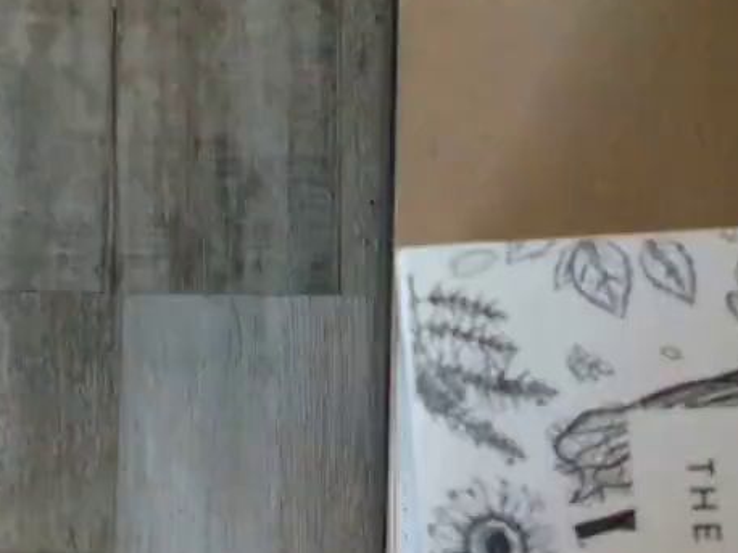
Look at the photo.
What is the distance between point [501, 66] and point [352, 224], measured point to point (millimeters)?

96 mm

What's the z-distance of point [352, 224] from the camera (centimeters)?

38 cm

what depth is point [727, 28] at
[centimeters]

31 cm

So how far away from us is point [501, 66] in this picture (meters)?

0.31 m

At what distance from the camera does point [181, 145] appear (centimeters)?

38 cm

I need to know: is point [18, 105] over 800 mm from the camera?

no

